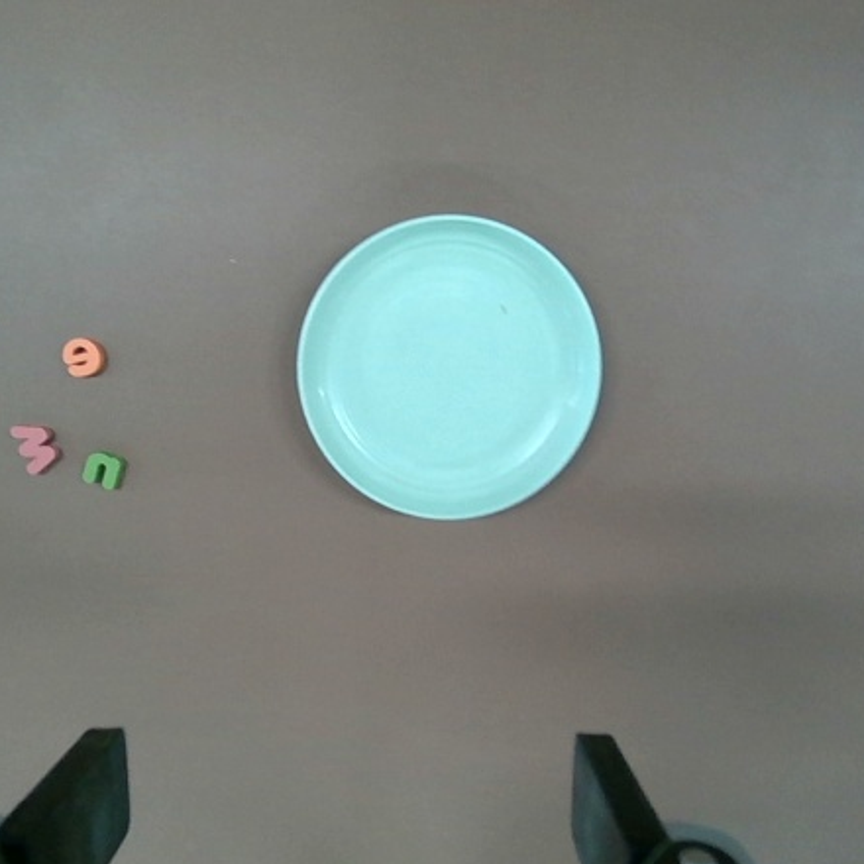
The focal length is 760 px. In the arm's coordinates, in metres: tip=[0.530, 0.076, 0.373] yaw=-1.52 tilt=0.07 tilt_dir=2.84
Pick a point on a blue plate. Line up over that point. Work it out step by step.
Blue plate: pixel (452, 364)
Where the gripper would land: (400, 461)
Offset right in the image ≈ 0.036 m
Offset up in the image ≈ 0.066 m
Image right, in the arm's axes = (cos(yaw), sin(yaw)) = (cos(-1.52), sin(-1.52)) = (0.051, -0.999)
Image up, in the arm's axes = (-sin(yaw), cos(yaw)) = (0.999, 0.051)
Move = offset right × image right + offset up × image up = 0.036 × (0.051, -0.999) + 0.066 × (0.999, 0.051) = (0.068, -0.033) m
Goal = tip + move = (0.530, 0.076) + (0.068, -0.033) = (0.598, 0.043) m
Distance to move = √(0.068² + (-0.033)²) = 0.076 m
Lined up before the move (within 0.02 m)? 0.076 ≥ 0.02, so no
